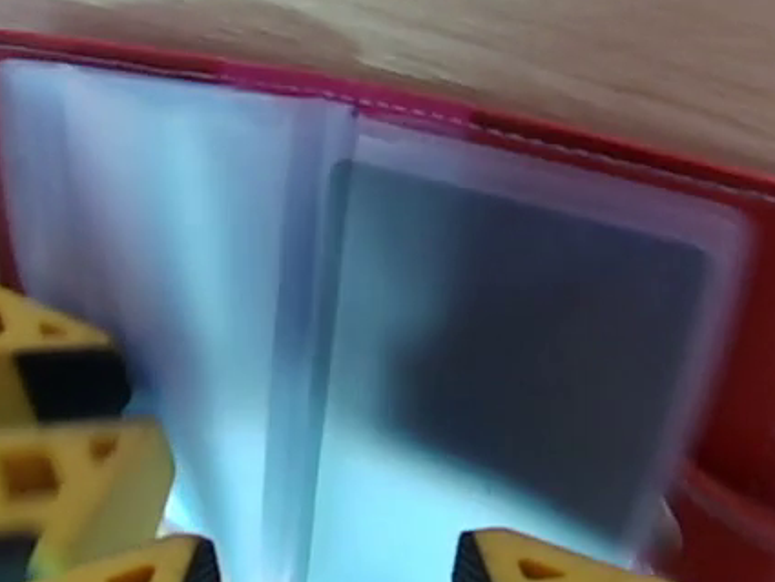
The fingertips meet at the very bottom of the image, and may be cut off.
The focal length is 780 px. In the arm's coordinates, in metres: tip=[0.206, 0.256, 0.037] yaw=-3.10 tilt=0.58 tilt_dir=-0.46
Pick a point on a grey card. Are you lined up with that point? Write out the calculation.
Grey card: at (540, 358)
Spot straight below the gripper: (436, 466)
Gap right in the picture ≈ 0.014 m
Gap up in the picture ≈ 0.021 m
Picture right, in the arm's axes = (cos(yaw), sin(yaw)) = (cos(-3.10), sin(-3.10)) = (-0.999, -0.042)
Picture up, in the arm's axes = (-sin(yaw), cos(yaw)) = (0.042, -0.999)
Move = gap right * picture right + gap up * picture up = 0.014 * (-0.999, -0.042) + 0.021 * (0.042, -0.999) = (-0.013, -0.022) m
New position = tip + move = (0.206, 0.256) + (-0.013, -0.022) = (0.193, 0.234) m
Distance to move = sqrt((-0.013)^2 + (-0.022)^2) = 0.026 m
Lined up (within 0.02 m)? 0.026 >= 0.02, so no
